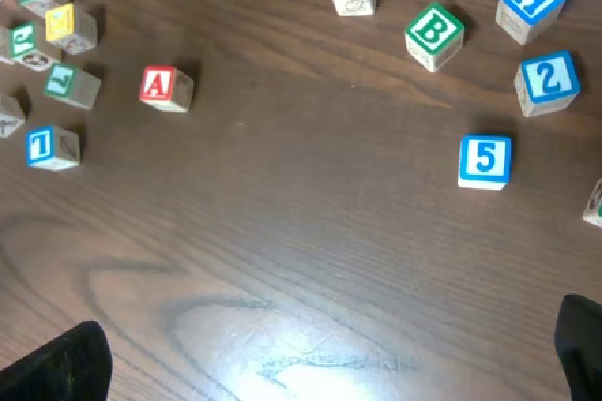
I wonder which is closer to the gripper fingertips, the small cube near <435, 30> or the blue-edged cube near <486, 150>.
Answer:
It's the blue-edged cube that's closer.
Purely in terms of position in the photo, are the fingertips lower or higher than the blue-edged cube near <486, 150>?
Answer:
In the photo, the fingertips appear lower than the blue-edged cube near <486, 150>.
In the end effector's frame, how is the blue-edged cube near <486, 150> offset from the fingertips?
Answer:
It's 106 mm right, 26 mm down and 191 mm forward.
